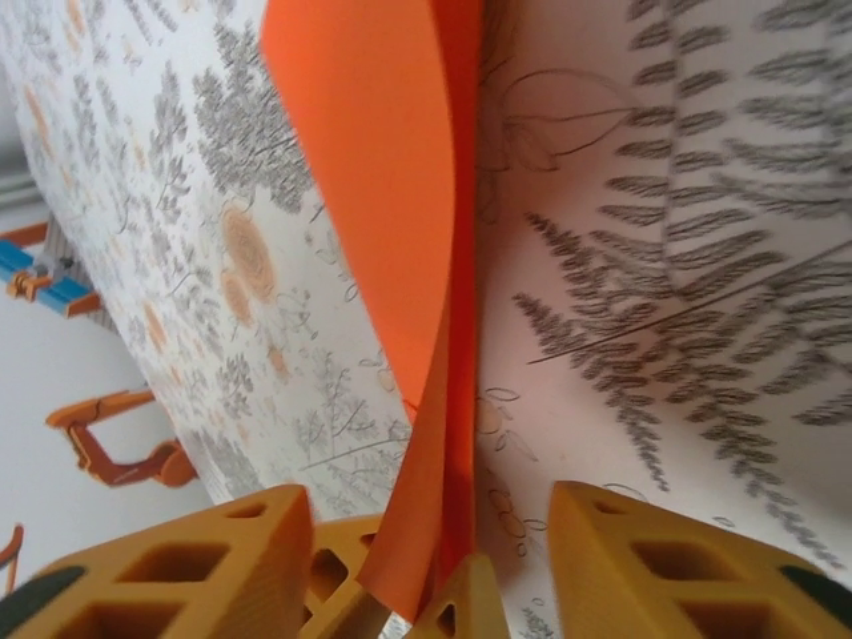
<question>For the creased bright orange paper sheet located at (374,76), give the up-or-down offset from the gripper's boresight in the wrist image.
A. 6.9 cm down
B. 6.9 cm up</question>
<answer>B. 6.9 cm up</answer>
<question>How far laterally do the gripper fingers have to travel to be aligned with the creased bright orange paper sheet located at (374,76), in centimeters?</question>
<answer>1.2 cm to the left</answer>
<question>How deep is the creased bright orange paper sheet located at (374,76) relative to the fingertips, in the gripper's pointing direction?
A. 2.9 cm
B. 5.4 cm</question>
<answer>B. 5.4 cm</answer>
